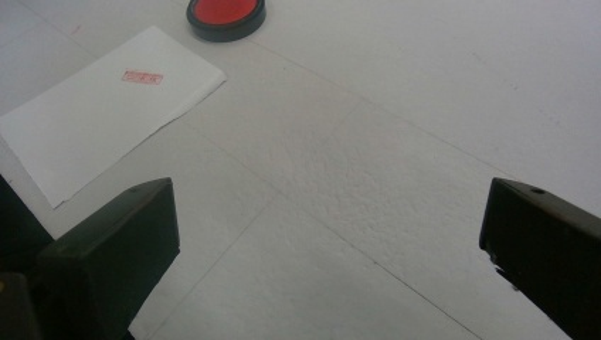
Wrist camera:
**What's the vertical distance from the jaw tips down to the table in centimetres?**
7.0

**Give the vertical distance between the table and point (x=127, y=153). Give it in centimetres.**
0.0

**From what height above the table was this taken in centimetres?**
17.2

